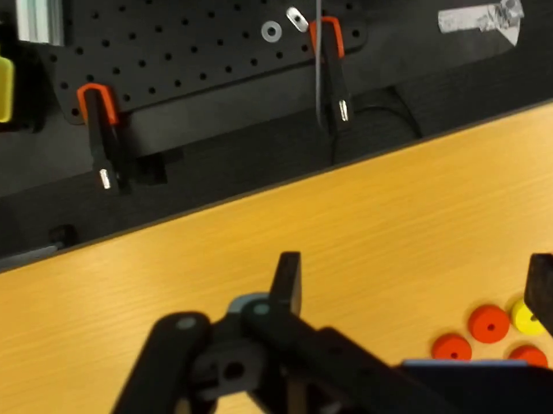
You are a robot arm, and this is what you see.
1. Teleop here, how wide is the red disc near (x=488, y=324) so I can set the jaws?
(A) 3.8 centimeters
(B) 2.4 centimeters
A
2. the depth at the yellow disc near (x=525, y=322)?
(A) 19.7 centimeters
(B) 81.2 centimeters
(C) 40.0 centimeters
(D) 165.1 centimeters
C
